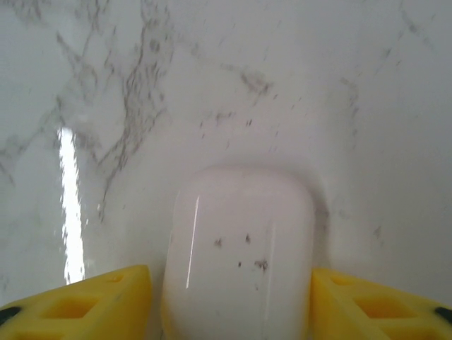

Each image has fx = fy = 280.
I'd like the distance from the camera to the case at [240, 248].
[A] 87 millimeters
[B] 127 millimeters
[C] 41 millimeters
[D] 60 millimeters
A
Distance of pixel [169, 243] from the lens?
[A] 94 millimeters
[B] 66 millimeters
A
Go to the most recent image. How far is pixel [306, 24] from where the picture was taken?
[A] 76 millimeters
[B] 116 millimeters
B
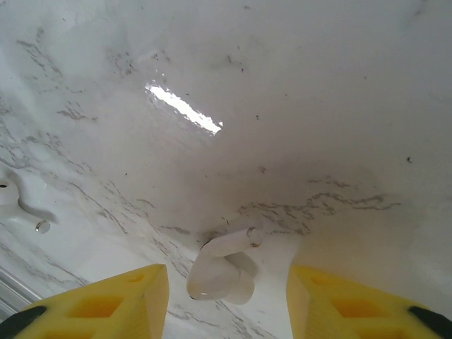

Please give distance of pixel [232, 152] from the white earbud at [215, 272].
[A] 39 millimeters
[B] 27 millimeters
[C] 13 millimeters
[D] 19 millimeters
A
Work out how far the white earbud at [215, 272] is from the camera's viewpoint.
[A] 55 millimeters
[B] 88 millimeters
B
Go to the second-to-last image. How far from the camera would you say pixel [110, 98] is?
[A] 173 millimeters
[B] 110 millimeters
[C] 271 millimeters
B
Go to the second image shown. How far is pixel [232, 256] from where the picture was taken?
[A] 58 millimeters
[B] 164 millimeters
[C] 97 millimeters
C
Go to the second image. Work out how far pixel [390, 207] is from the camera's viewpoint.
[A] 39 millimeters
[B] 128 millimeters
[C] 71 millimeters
C
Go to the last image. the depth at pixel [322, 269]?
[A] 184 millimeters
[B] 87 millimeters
B
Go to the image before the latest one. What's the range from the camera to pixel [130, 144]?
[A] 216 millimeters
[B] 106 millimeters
B
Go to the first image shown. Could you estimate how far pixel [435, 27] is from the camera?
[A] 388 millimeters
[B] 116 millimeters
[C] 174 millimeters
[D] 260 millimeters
B
